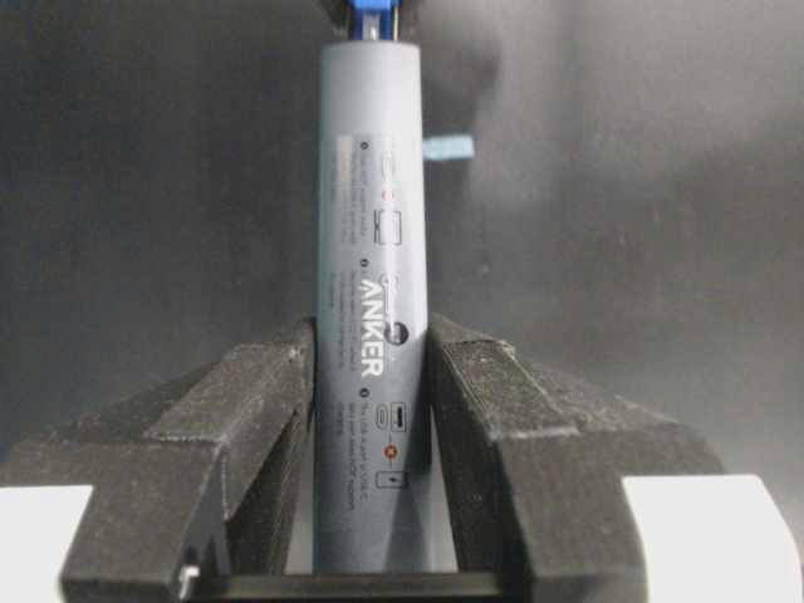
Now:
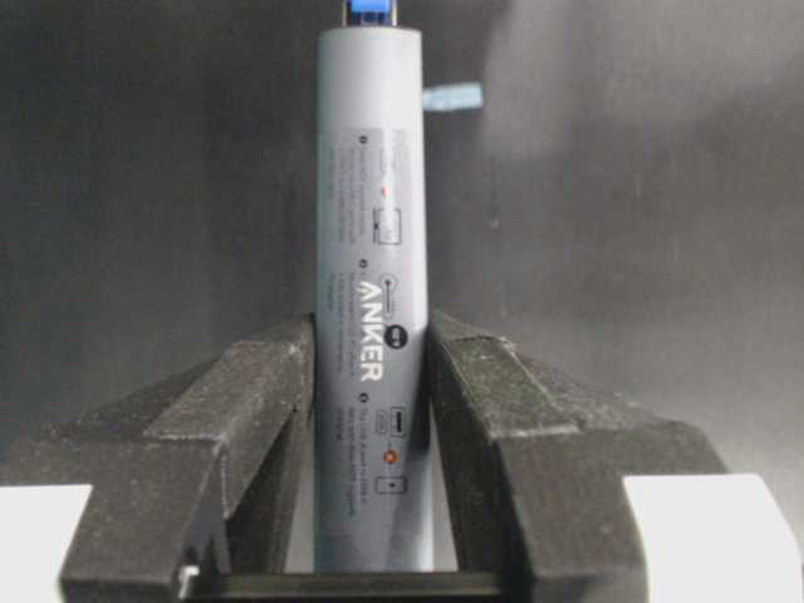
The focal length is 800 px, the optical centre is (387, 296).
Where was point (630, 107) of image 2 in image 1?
[615, 159]
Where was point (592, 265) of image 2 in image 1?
[577, 309]
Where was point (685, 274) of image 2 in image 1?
[666, 321]
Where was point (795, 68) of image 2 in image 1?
[773, 129]
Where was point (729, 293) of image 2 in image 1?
[708, 341]
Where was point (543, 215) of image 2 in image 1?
[530, 259]
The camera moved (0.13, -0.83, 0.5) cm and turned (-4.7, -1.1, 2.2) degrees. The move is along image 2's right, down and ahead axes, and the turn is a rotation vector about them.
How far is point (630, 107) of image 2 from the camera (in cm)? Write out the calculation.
Match in image 1: (615, 159)
Lens distortion: small
Corrected for the turn = (615, 159) rotated by (4.7, 1.1, -2.2) degrees = (629, 80)
Disparity in y = 80 - 107 = -27 px
Pixels from centre = 80 - 296 = -216 px
Depth = (focal length * move down - pixels from centre * move ahead) / disparity = (800 * (-0.83) - (-216) * 0.5) / (-27) = (-664 - (-108)) / (-27) = -556 / (-27) = 20.6 cm
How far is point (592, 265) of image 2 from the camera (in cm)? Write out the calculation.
Match in image 1: (577, 309)
Lens distortion: small
Corrected for the turn = (577, 309) rotated by (4.7, 1.1, -2.2) degrees = (593, 236)
Disparity in y = 236 - 265 = -29 px
Pixels from centre = 236 - 296 = -60 px
Depth = (focal length * move down - pixels from centre * move ahead) / disparity = (800 * (-0.83) - (-60) * 0.5) / (-29) = (-664 - (-30)) / (-29) = -634 / (-29) = 21.9 cm
